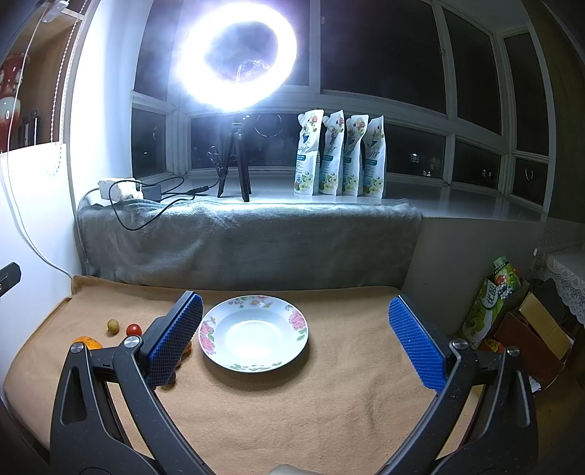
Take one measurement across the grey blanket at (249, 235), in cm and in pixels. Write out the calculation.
Actual span ≈ 17.5 cm
Edges: (248, 290), (250, 203)
Apparent span = sqrt((250 - 248)^2 + (290 - 203)^2) = 87 px
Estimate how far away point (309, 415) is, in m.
0.21
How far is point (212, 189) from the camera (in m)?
0.56
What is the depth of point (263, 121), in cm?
105.3
